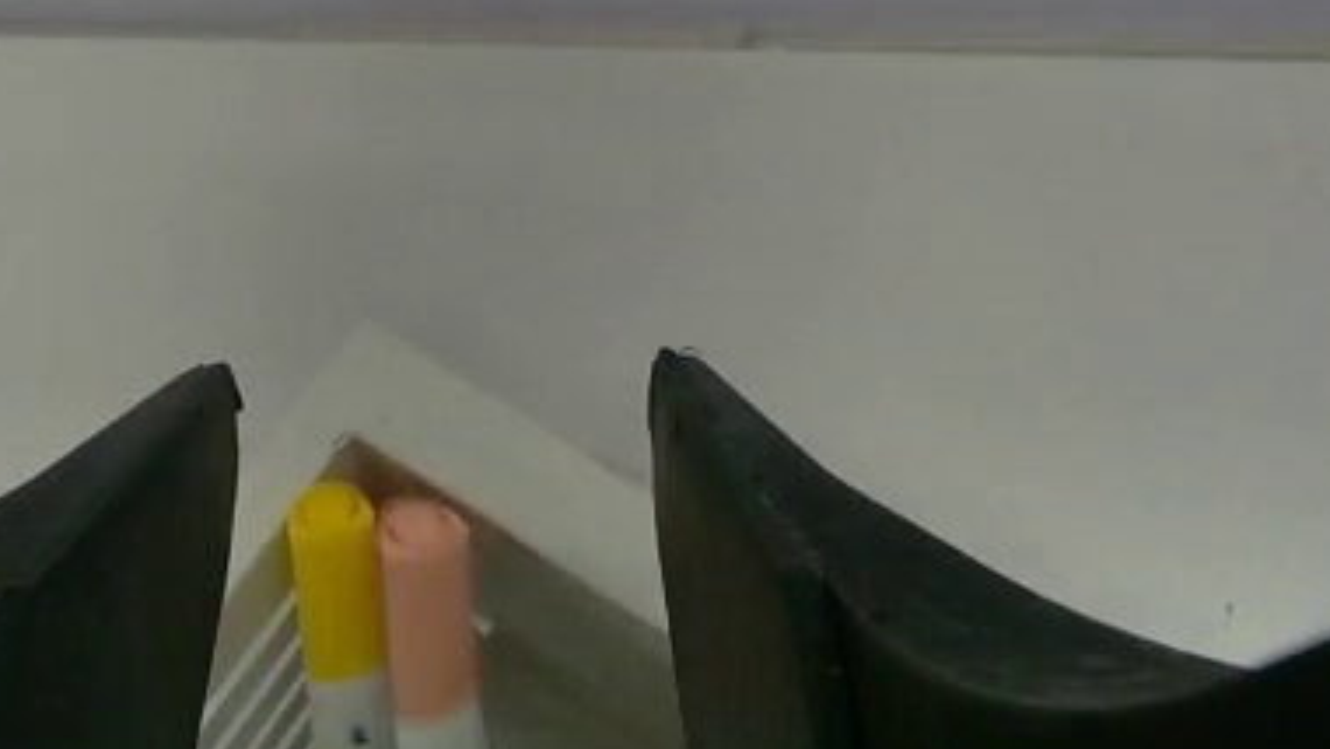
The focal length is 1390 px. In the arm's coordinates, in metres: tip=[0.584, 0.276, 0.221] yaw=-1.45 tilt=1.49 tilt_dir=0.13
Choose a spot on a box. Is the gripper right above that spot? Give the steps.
Box: pixel (533, 502)
Spot straight below the gripper: (530, 601)
Offset right in the image ~ 0.002 m
Offset up in the image ~ 0.010 m
Image right, in the arm's axes = (cos(yaw), sin(yaw)) = (cos(-1.45), sin(-1.45)) = (0.121, -0.993)
Image up, in the arm's axes = (-sin(yaw), cos(yaw)) = (0.993, 0.121)
Move = offset right * image right + offset up * image up = 0.002 * (0.121, -0.993) + 0.010 * (0.993, 0.121) = (0.010, -0.001) m
New position = tip + move = (0.584, 0.276) + (0.010, -0.001) = (0.594, 0.275) m
Length of the move = sqrt(0.010**2 + (-0.001)**2) = 0.010 m
Lined up (within 0.02 m)? 0.010 < 0.02, so yes
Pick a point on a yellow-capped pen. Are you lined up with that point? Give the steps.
Yellow-capped pen: pixel (330, 523)
Spot straight below the gripper: (530, 601)
Offset right in the image ~ -0.026 m
Offset up in the image ~ 0.007 m
Image right, in the arm's axes = (cos(yaw), sin(yaw)) = (cos(-1.45), sin(-1.45)) = (0.121, -0.993)
Image up, in the arm's axes = (-sin(yaw), cos(yaw)) = (0.993, 0.121)
Move = offset right * image right + offset up * image up = -0.026 * (0.121, -0.993) + 0.007 * (0.993, 0.121) = (0.004, 0.027) m
New position = tip + move = (0.584, 0.276) + (0.004, 0.027) = (0.588, 0.303) m
Length of the move = sqrt(0.004**2 + 0.027**2) = 0.027 m
Lined up (within 0.02 m)? 0.027 >= 0.02, so no
